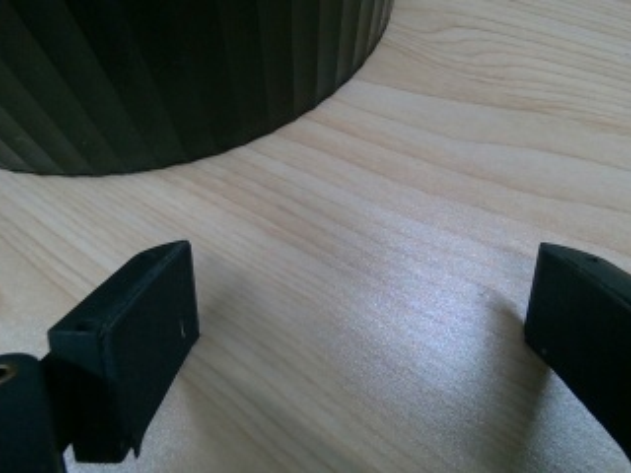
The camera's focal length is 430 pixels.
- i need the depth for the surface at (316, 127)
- 13.2 cm
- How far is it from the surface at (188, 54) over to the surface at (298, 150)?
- 4.3 cm
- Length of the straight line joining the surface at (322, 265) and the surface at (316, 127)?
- 4.7 cm
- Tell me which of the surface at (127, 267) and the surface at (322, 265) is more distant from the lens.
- the surface at (322, 265)
